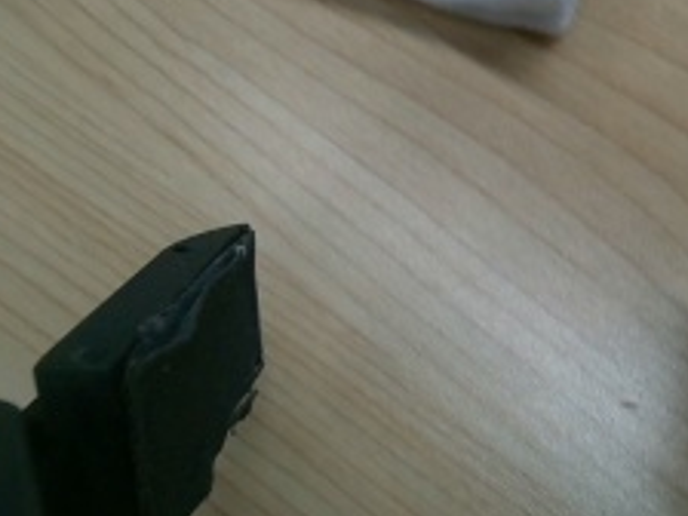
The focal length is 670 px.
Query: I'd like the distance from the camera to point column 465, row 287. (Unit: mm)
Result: roughly 122 mm
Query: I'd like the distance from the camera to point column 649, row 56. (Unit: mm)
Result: roughly 133 mm
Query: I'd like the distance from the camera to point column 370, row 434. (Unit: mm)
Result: roughly 116 mm
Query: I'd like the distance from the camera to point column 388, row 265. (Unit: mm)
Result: roughly 127 mm
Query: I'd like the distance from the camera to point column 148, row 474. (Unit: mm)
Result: roughly 69 mm
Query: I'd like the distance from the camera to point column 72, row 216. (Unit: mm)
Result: roughly 143 mm
